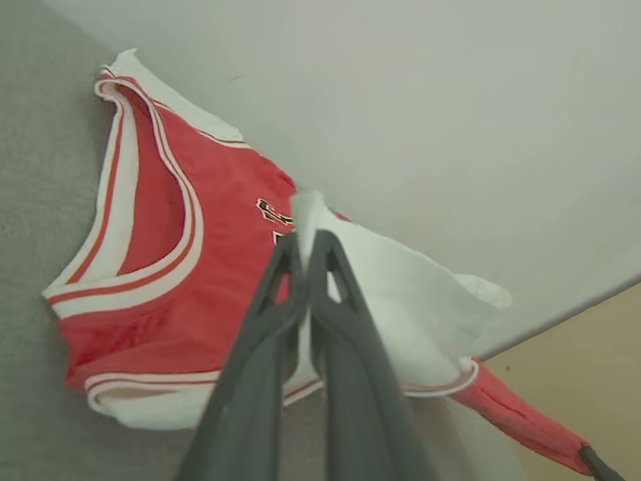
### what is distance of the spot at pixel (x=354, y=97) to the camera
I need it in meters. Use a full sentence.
The z-distance from the camera to the spot at pixel (x=354, y=97) is 0.656 m.

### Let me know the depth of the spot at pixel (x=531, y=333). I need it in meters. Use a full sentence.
From the viewpoint of this photo, the spot at pixel (x=531, y=333) is 1.213 m away.

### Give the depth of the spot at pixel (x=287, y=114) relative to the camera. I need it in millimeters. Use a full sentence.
The camera sees the spot at pixel (x=287, y=114) at a depth of 649 mm.

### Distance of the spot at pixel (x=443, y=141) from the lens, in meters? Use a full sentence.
The distance from the camera to the spot at pixel (x=443, y=141) is 0.751 m.

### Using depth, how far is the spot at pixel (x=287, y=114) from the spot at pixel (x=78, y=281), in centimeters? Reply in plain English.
Straight-line distance, the spot at pixel (x=287, y=114) to the spot at pixel (x=78, y=281): 49.1 cm.

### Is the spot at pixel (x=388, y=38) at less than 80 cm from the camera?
Yes.

